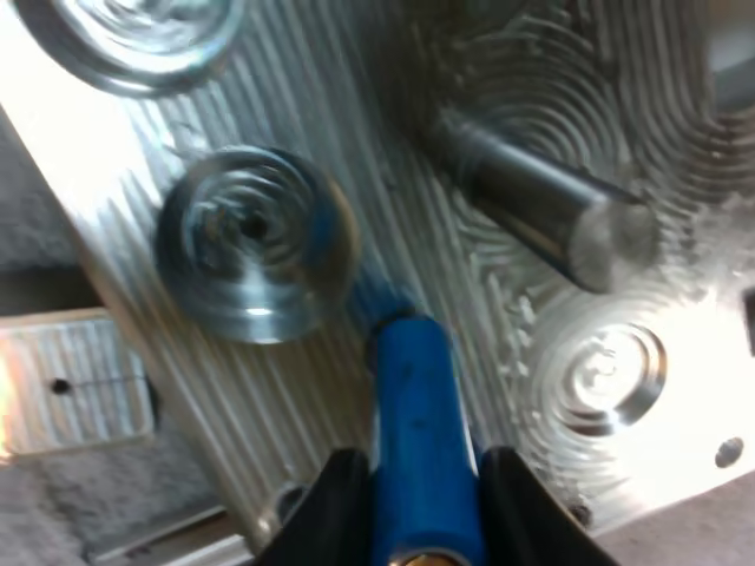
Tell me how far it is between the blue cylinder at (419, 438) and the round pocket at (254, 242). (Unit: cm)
roughly 6.5 centimeters

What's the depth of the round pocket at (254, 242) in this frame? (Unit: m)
roughly 0.150 meters

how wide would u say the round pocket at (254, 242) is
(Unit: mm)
roughly 40 millimeters

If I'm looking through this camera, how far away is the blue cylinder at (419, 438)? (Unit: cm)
roughly 10.4 centimeters

